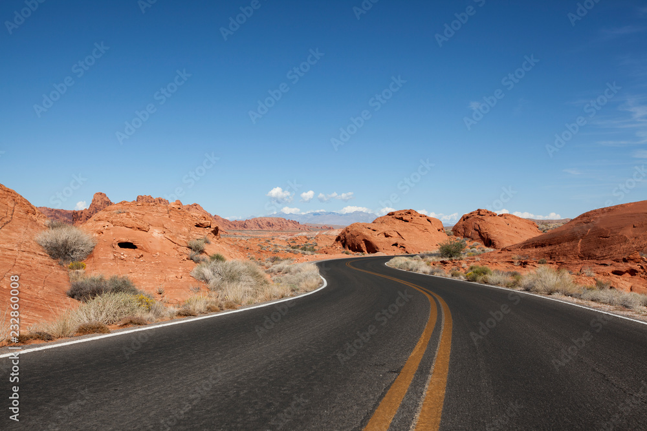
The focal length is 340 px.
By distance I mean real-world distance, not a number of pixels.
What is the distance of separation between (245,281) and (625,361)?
11.9 metres

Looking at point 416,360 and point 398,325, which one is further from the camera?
point 398,325

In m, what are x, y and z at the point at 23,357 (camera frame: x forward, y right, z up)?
(4.22, -3.75, -1.77)

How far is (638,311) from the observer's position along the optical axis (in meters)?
9.70

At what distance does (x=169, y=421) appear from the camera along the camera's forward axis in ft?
8.93

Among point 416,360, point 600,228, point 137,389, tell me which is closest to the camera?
point 137,389

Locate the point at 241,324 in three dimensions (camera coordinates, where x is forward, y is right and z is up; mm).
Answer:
(6699, -1639, -2172)

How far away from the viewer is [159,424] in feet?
8.73

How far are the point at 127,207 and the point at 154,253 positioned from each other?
4041 mm

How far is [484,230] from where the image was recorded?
6562 cm

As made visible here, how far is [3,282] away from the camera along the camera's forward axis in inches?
328

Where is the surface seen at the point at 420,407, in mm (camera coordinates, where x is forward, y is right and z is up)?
(3088, 891, -1759)

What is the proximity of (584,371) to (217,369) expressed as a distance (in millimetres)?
4553

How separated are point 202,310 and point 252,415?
590 cm

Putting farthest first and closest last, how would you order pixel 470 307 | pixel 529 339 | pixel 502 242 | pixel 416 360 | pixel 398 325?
pixel 502 242 → pixel 470 307 → pixel 398 325 → pixel 529 339 → pixel 416 360

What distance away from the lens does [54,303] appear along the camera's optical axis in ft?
27.6

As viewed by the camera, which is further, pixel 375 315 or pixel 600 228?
pixel 600 228

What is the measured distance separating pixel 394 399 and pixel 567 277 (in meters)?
15.6

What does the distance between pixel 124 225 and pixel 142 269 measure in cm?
342

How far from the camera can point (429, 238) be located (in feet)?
225

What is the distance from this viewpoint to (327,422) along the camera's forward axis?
278 centimetres

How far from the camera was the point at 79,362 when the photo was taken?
4.09m

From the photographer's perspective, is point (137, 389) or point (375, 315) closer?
point (137, 389)
